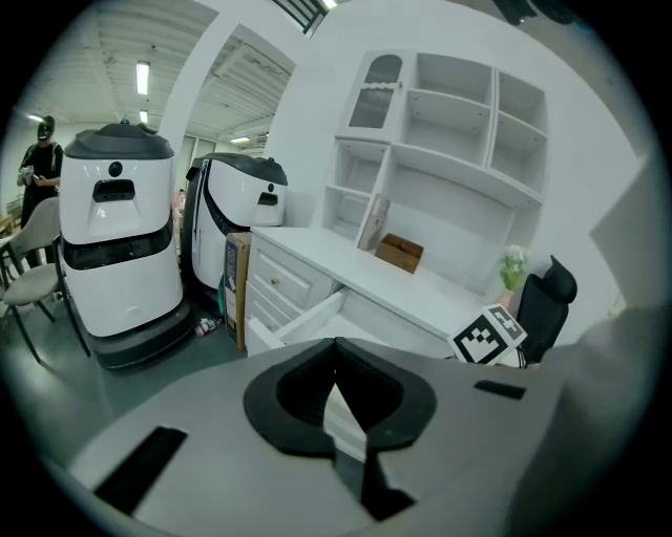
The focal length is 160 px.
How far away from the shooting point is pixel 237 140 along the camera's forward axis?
320.5 centimetres

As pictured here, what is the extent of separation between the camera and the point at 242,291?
2.192ft

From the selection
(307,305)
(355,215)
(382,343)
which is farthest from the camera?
(355,215)

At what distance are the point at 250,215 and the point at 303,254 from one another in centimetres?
60.3

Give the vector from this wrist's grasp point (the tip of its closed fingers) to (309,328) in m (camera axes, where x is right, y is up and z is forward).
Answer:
(-0.060, -0.079, 0.205)

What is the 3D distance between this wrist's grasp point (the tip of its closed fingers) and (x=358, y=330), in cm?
33.8

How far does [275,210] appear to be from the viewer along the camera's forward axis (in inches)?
39.52

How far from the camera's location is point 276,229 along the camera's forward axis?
24.85 inches

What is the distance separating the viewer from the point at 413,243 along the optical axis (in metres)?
0.716

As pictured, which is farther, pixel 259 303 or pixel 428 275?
pixel 428 275

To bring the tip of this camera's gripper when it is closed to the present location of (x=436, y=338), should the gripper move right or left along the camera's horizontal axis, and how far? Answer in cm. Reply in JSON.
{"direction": "right", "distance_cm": 24.5}

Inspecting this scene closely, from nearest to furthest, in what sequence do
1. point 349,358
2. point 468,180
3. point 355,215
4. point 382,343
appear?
point 349,358 → point 382,343 → point 468,180 → point 355,215

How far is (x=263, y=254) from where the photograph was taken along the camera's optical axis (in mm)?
554

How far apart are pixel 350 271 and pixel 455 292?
1.684ft

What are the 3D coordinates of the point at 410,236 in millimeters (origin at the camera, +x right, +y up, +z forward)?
(420, 162, 822)

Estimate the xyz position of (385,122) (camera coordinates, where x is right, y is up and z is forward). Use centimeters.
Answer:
(23.1, 64.4, 54.5)

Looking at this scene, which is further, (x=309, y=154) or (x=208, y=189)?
(x=309, y=154)

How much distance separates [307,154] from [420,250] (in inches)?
41.01

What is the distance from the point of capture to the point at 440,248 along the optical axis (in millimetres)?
752

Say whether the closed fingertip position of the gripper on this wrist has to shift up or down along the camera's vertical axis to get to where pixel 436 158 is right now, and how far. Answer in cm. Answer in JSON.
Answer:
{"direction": "up", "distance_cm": 50.7}

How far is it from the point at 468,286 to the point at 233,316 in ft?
4.187

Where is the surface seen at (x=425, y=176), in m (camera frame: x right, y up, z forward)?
(0.494, 0.481, 0.720)

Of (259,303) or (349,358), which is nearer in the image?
(349,358)

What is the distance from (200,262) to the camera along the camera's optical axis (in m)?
0.843

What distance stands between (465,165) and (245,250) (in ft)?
3.120

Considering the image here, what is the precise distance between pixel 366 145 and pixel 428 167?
325 mm

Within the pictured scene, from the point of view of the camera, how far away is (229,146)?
3407 mm
